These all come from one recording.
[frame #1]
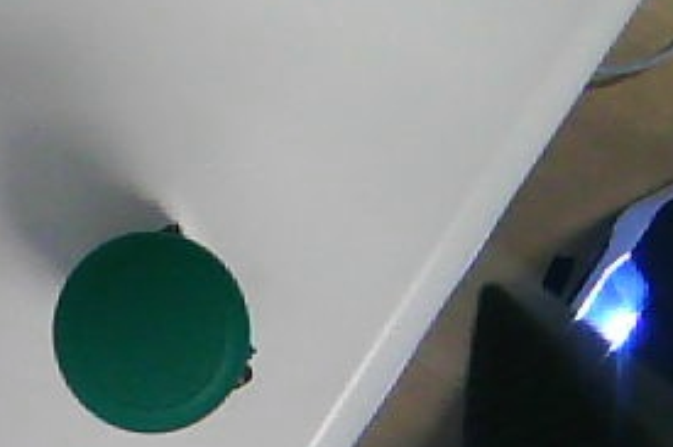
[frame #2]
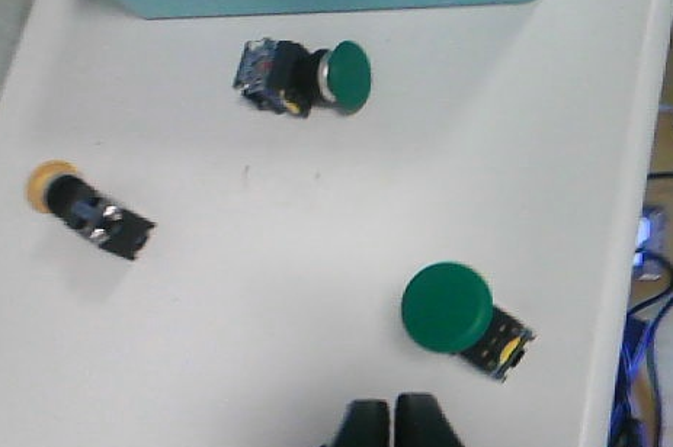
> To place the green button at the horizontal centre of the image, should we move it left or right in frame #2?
left
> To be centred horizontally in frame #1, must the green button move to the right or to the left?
right
